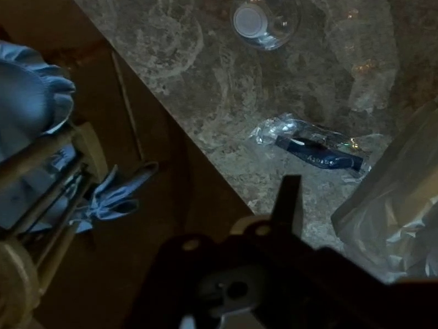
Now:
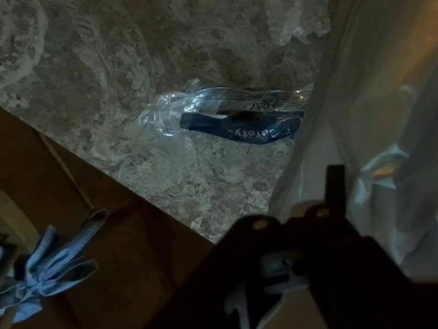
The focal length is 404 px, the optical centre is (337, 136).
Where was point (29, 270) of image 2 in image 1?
[95, 196]
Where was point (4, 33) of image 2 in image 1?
[171, 45]
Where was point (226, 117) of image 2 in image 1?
[304, 144]
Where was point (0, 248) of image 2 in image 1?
[81, 174]
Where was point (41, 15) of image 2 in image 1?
[200, 41]
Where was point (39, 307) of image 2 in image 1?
[90, 226]
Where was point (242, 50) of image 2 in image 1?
[323, 100]
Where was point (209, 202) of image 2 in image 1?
[266, 191]
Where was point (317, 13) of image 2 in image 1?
[383, 100]
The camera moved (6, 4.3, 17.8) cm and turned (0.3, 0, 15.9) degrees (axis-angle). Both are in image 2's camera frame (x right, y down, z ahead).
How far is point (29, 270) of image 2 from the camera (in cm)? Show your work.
Match in image 1: (95, 196)
Lens distortion: small
Corrected for the turn = (95, 196) rotated by (-0.3, 0, -15.9) degrees = (121, 262)
Shift in x = 121 - 29 = 92 px
Pixels from centre = 121 - 337 = -216 px
Depth = (focal length * move right - pixels from centre * move ahead) / shift = (404 * 6 - (-216) * 17.8) / 92 = (2424 - (-3844.8)) / 92 = 6268.8 / 92 = 68.1 cm
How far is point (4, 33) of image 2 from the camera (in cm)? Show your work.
Match in image 1: (171, 45)
Lens distortion: small
Corrected for the turn = (171, 45) rotated by (-0.3, 0, -15.9) degrees = (153, 96)
Shift in x = 153 - 4 = 149 px
Pixels from centre = 153 - 337 = -184 px
Depth = (focal length * move right - pixels from centre * move ahead) / shift = (404 * 6 - (-184) * 17.8) / 149 = (2424 - (-3275.2)) / 149 = 5699.2 / 149 = 38.2 cm
